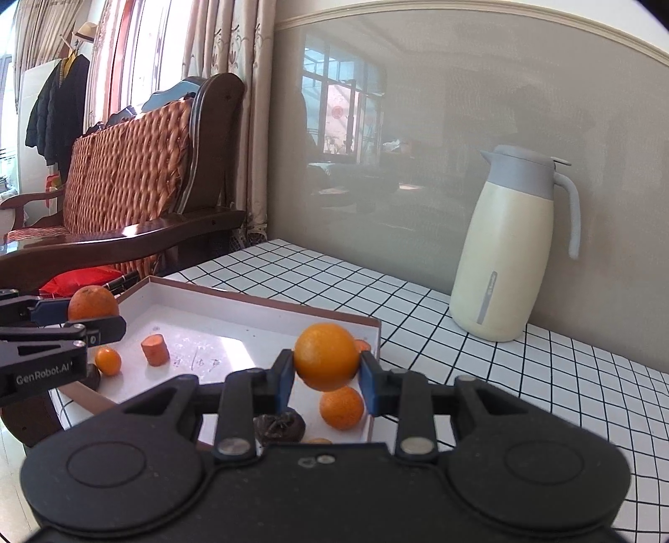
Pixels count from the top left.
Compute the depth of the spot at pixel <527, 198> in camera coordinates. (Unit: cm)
32.9 cm.

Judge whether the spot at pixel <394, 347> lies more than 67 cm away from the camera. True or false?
False.

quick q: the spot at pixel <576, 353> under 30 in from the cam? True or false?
True.

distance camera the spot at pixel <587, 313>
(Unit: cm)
40.6 cm.

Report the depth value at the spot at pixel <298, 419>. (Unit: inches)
9.7 in.

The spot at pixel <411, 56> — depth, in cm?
45.2 cm.

